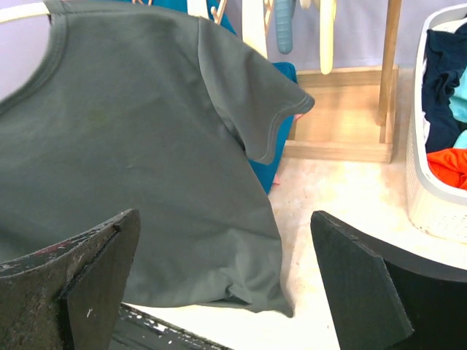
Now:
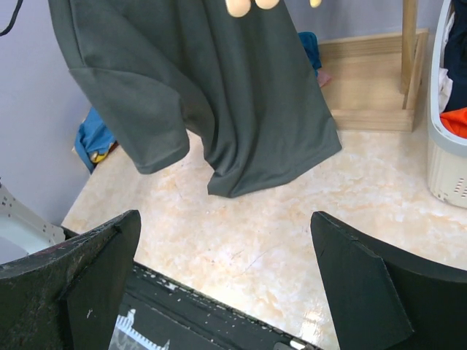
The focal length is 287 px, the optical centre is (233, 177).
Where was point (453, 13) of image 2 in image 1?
[425, 59]
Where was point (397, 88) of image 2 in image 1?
[372, 120]
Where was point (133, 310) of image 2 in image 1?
out of view
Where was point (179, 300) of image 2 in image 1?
[170, 342]
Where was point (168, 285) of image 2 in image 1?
[156, 326]
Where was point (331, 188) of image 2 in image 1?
hidden
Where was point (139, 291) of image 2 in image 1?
[124, 334]
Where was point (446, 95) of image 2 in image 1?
[425, 136]
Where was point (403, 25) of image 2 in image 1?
[383, 68]
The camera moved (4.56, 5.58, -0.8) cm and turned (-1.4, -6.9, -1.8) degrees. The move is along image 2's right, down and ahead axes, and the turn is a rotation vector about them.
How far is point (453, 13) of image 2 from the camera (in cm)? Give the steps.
Same point in image 1: (425, 59)
Lens distortion: small
Corrected for the turn = (425, 59) rotated by (1.4, 6.9, 1.8) degrees = (487, 46)
Disparity in x = 487 - 453 = 34 px
Pixels from centre = 487 - 233 = 254 px
Depth = (focal length * move right - pixels from centre * move ahead) / disparity = (287 * 4.56 - 254 * (-0.8)) / 34 = (1308.72 - (-203.2)) / 34 = 1511.92 / 34 = 44.5 cm
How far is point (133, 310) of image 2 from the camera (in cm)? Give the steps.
Same point in image 1: out of view, so can't triangulate
Depth by eye ≈ 62.2 cm
